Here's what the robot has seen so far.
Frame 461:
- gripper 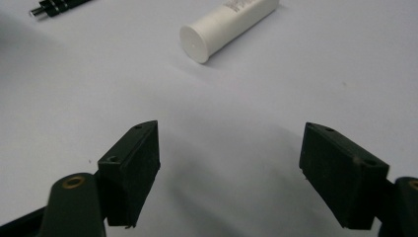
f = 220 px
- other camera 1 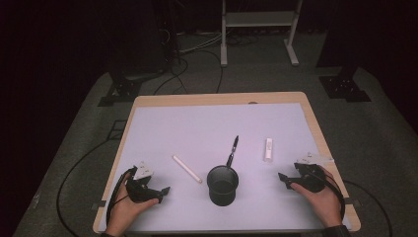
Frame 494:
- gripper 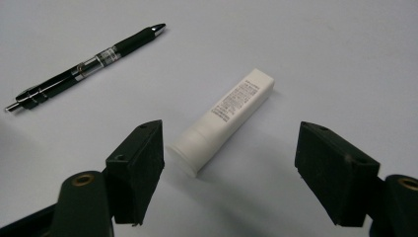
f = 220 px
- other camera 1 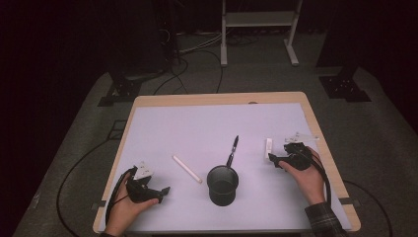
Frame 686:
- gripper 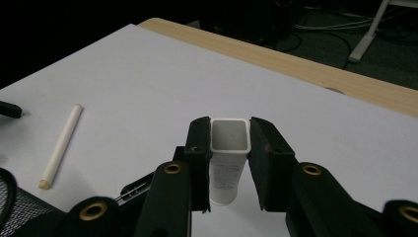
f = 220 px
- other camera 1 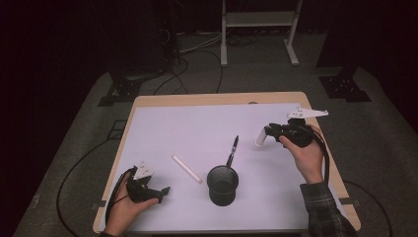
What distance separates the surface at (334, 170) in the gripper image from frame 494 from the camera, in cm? 7.3 centimeters
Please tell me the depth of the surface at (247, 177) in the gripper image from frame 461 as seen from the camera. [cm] 11.4 centimeters
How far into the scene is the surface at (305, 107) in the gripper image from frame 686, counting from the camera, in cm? 31.4 centimeters
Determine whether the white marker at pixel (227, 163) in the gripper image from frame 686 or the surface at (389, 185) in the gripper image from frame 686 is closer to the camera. the white marker at pixel (227, 163) in the gripper image from frame 686
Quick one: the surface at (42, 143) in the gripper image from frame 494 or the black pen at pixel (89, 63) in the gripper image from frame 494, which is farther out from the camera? the black pen at pixel (89, 63) in the gripper image from frame 494
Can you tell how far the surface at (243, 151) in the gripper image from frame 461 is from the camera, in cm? 12.1 centimeters
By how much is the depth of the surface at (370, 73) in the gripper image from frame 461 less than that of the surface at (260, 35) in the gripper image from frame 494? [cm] 6.6 centimeters
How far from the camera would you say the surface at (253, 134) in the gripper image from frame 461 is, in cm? 12.6 centimeters
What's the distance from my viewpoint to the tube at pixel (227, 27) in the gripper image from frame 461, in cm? 14.3 centimeters
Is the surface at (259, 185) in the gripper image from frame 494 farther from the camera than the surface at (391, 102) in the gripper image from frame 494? no
